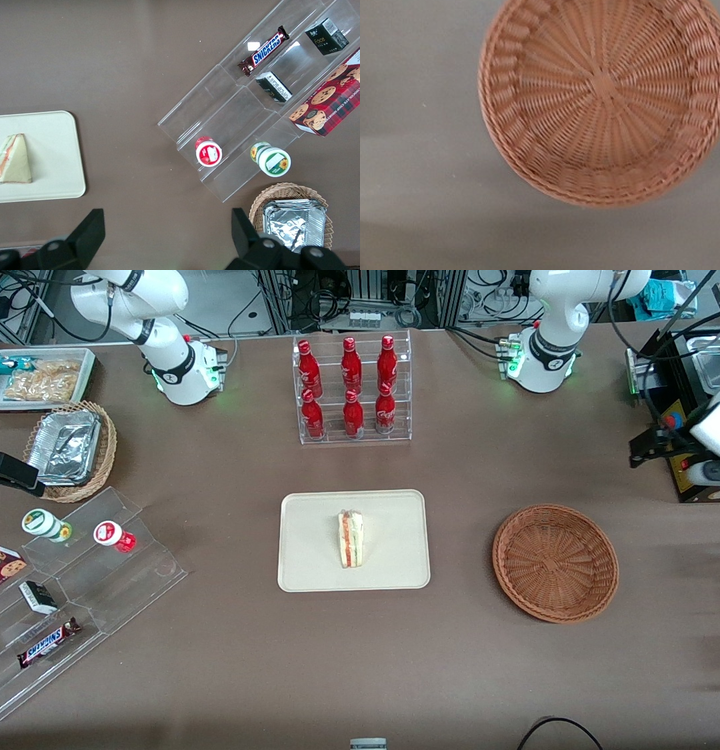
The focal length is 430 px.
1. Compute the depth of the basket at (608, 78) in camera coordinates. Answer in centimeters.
53.2
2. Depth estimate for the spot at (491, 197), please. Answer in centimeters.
58.6
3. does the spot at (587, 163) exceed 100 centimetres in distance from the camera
No
